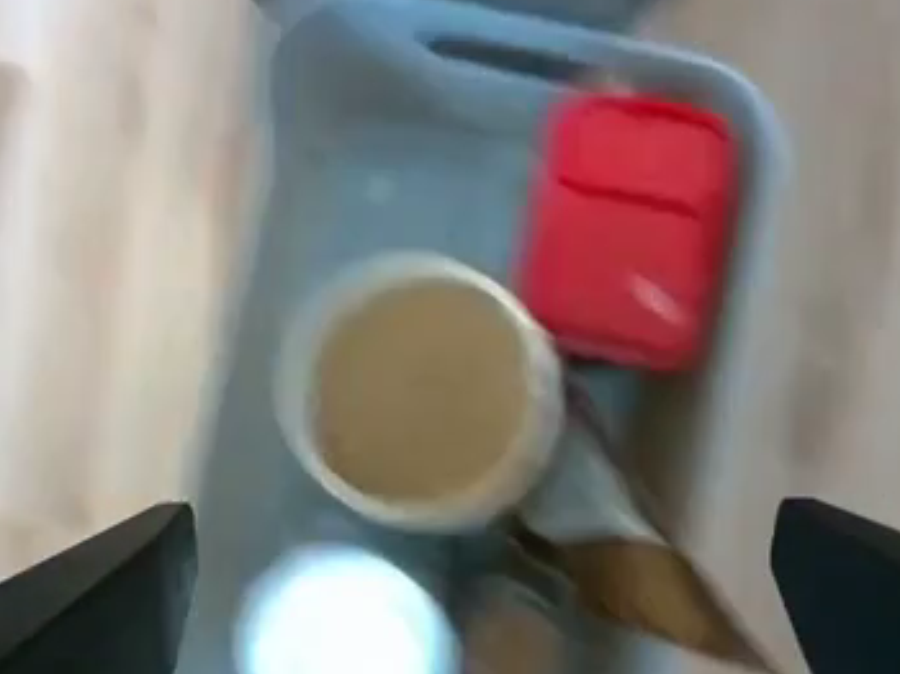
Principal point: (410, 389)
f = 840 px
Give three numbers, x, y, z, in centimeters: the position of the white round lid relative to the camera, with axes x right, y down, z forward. (-1.6, 5.6, 17.8)
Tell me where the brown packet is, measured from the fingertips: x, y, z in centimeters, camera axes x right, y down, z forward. (4.6, 2.7, 9.2)
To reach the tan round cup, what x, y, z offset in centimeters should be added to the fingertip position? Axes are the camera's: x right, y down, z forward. (-0.8, -1.7, 7.0)
